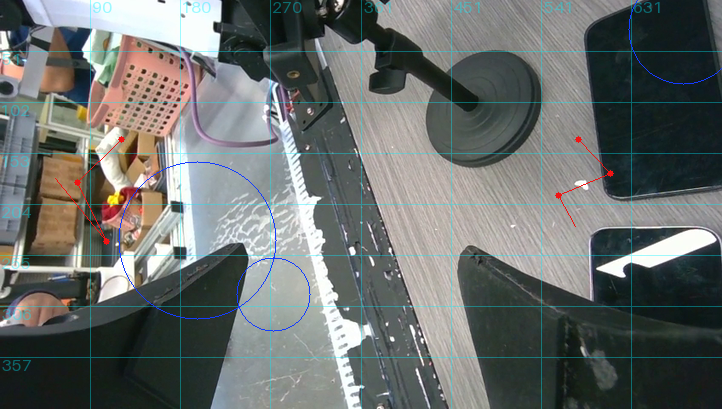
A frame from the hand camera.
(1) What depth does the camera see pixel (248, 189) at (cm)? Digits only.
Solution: 64.9
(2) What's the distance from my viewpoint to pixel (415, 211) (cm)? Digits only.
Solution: 39.7
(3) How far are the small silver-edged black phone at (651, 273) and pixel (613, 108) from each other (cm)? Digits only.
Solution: 12.3
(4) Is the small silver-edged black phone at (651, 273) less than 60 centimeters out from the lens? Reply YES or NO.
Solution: YES
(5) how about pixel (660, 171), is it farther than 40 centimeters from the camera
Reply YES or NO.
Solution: NO
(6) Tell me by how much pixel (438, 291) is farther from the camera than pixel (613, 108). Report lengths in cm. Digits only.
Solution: 9.0
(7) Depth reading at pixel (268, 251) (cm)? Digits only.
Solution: 57.5
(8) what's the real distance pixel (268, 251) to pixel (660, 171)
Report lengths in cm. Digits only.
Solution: 48.3
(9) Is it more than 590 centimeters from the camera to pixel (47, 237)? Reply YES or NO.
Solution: NO
